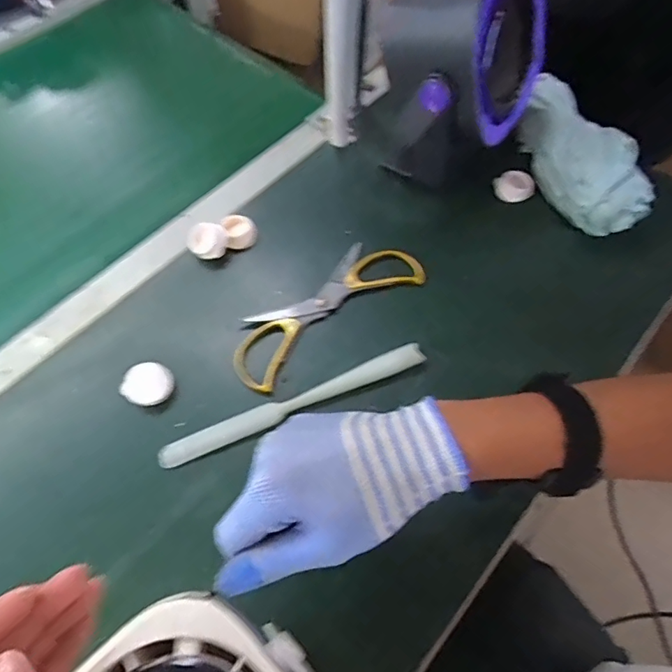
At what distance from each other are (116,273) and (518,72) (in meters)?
0.450

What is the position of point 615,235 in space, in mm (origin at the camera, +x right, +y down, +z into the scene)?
(284, -102, 513)

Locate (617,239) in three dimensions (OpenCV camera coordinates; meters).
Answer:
(0.289, -0.099, 0.517)

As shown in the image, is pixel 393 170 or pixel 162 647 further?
pixel 393 170

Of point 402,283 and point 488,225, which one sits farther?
point 488,225

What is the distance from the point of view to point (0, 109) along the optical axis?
66.4cm

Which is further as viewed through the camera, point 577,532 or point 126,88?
point 126,88

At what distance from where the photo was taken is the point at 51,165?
66.8 cm

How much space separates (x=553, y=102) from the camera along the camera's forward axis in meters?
0.547

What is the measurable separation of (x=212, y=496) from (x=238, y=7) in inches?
36.97

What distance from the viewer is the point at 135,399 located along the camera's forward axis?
1.406ft

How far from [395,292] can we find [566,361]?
272 millimetres

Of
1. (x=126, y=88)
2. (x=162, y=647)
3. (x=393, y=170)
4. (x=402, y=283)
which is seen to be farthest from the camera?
(x=126, y=88)

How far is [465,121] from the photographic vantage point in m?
0.460

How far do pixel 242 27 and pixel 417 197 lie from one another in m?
0.675

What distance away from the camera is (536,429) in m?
0.284

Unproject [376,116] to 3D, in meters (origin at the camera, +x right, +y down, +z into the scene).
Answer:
(0.049, -0.266, 0.613)

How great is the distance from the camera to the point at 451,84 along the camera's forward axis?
0.428m

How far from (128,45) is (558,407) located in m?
0.755

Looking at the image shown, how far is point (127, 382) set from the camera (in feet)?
1.414

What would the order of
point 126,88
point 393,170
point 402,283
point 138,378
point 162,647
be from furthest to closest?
point 126,88
point 393,170
point 402,283
point 138,378
point 162,647

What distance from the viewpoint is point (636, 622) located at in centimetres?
54.3

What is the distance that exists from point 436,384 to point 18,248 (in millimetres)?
556
